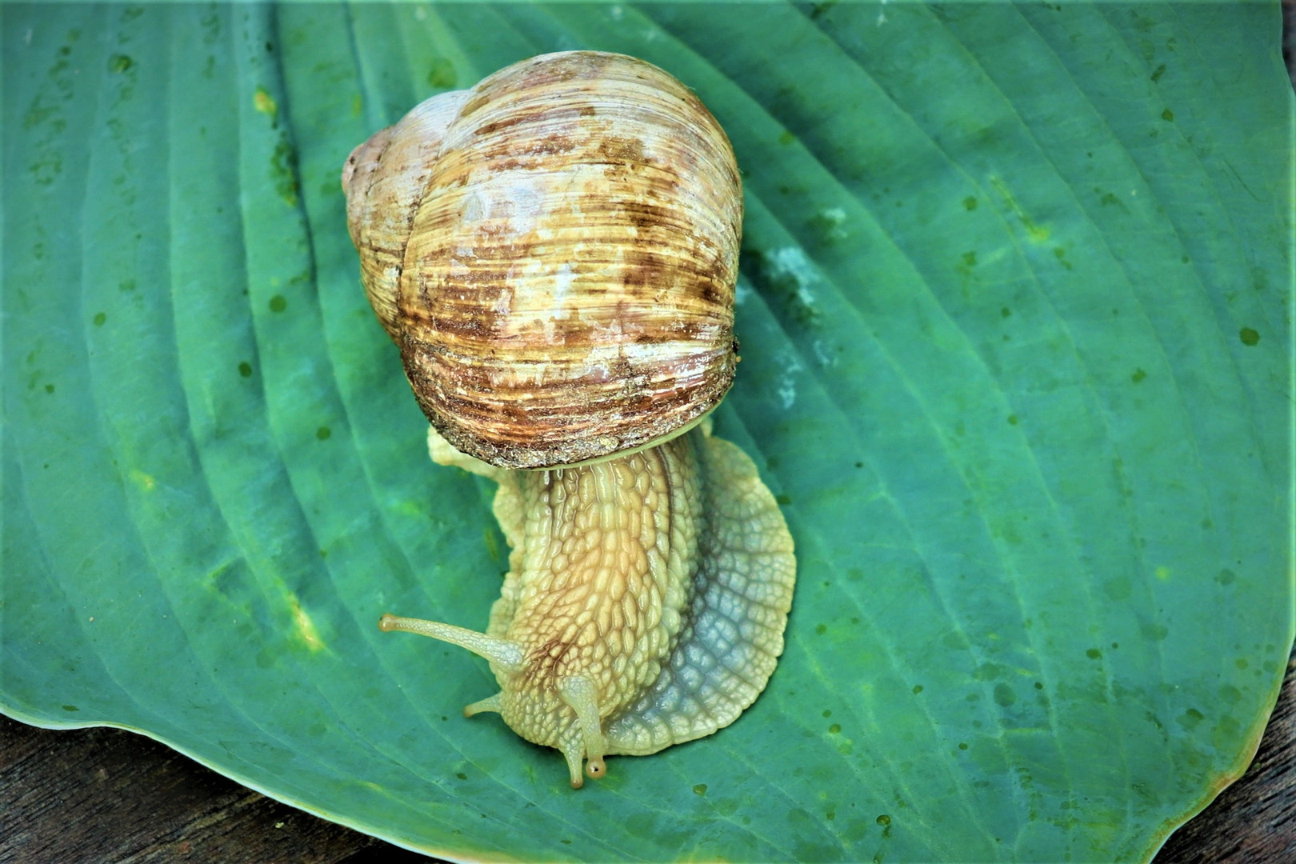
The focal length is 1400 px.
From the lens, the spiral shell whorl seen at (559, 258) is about 12.5 centimeters away.
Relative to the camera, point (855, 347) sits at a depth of 14.9 centimeters.
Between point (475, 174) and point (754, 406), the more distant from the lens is point (754, 406).
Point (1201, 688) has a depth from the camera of 13.2 centimeters.
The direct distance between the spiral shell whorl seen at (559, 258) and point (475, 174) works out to 1.2 centimeters.
